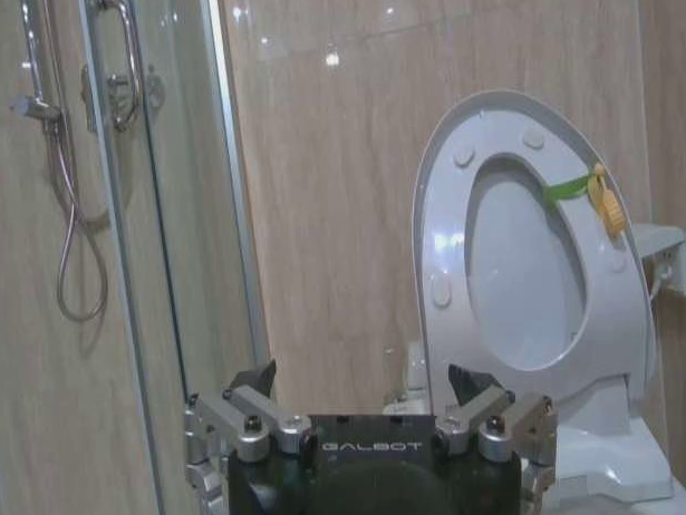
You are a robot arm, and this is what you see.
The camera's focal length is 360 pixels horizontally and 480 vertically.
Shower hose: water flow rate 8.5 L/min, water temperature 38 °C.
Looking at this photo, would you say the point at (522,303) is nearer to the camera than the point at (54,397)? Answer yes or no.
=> yes
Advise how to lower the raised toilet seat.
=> Hold it by the edge and lower it slowly so it doesn't slam onto the bowl.
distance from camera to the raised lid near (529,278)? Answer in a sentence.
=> From where the picture was taken, the raised lid near (529,278) is about 27.5 inches away.
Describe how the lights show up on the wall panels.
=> They appear as small bright reflections near the top of the glossy wall.
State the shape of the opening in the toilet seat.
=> It is an elongated oval.
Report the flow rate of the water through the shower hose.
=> 8.5 L/min
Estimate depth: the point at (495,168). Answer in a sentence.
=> Along the camera's viewing axis, the point at (495,168) is 27.8 inches out.
